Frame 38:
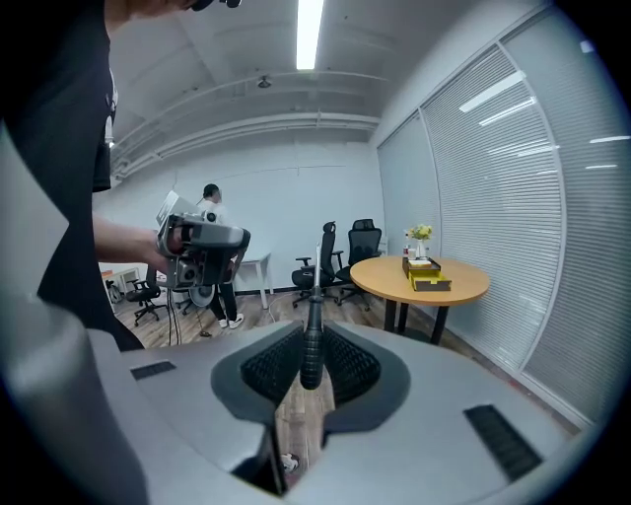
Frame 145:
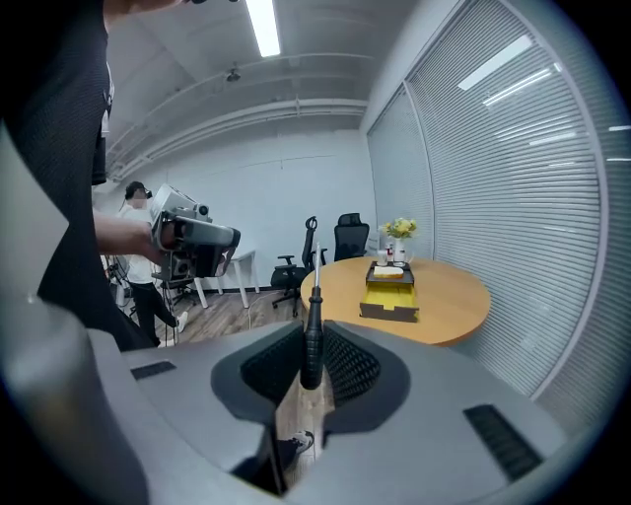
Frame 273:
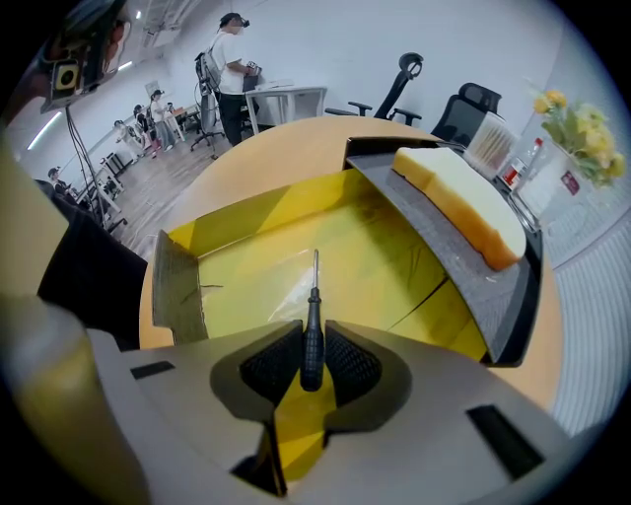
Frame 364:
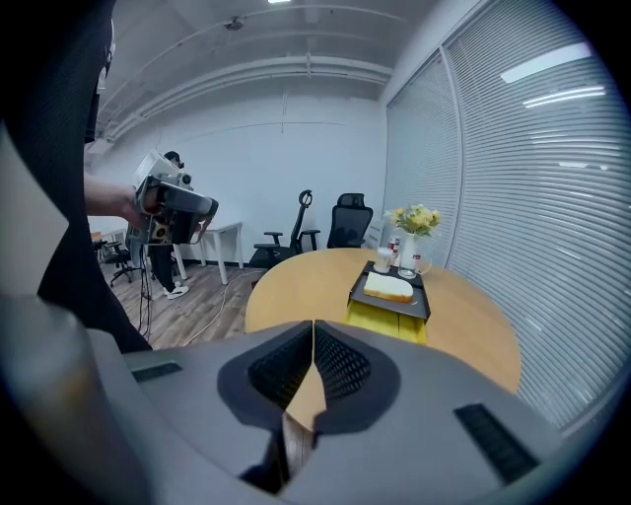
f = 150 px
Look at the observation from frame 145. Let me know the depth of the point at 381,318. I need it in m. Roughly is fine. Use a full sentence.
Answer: Seen from the camera, the point at 381,318 lies at a depth of 0.4m.
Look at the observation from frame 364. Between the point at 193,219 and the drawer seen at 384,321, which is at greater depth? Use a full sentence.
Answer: Of the pair the point at 193,219 and the drawer seen at 384,321, the one farther out is the drawer seen at 384,321.
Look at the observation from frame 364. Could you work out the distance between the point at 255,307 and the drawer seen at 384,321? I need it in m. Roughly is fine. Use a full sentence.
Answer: The straight-line distance between the point at 255,307 and the drawer seen at 384,321 is 0.4m.
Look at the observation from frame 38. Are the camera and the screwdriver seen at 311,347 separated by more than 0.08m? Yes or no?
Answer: Yes.
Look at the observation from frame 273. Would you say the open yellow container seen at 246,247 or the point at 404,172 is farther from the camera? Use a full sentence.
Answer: Checking the open yellow container seen at 246,247 against the point at 404,172, the farther from the camera turns out to be the open yellow container seen at 246,247.
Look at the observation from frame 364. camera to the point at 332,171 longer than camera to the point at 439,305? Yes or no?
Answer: Yes.
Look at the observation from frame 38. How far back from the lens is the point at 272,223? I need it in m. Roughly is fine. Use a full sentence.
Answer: The point at 272,223 has a depth from the camera of 2.4m.
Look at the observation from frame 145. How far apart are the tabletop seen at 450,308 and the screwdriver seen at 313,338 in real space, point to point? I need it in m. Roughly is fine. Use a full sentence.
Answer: The vector from the tabletop seen at 450,308 to the screwdriver seen at 313,338 has a length of 0.6m.
